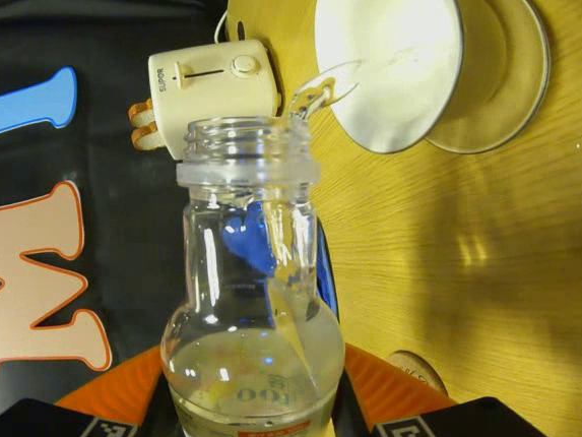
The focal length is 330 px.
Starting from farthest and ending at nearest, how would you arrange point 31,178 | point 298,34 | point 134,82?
1. point 134,82
2. point 31,178
3. point 298,34

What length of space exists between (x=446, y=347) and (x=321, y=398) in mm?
150

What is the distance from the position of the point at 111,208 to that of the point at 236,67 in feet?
1.03

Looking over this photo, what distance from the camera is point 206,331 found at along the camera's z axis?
0.09 m

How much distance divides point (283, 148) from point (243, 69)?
0.983 ft

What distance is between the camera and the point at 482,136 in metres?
0.12

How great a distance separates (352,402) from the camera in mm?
88

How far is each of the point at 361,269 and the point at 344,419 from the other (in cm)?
22.1

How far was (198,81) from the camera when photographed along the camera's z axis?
0.32 meters

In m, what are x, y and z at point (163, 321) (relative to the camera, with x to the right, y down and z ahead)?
(-0.196, 0.185, 0.456)

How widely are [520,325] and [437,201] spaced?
0.318 feet

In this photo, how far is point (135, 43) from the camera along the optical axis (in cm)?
51.3

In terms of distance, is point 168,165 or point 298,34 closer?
point 298,34

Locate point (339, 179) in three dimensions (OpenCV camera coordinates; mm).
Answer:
(47, -42, 304)

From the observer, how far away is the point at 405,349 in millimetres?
240

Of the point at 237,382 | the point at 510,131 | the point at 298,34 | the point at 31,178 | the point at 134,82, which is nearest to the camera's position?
the point at 237,382

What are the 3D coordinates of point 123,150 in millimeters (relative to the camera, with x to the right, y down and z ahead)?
(-277, -128, 479)

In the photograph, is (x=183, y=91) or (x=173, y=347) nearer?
(x=173, y=347)

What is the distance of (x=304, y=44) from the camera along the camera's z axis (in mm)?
289

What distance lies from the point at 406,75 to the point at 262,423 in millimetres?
129

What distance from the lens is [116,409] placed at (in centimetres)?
7.3

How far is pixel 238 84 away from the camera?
0.33 m

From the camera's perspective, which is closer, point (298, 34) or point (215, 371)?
point (215, 371)
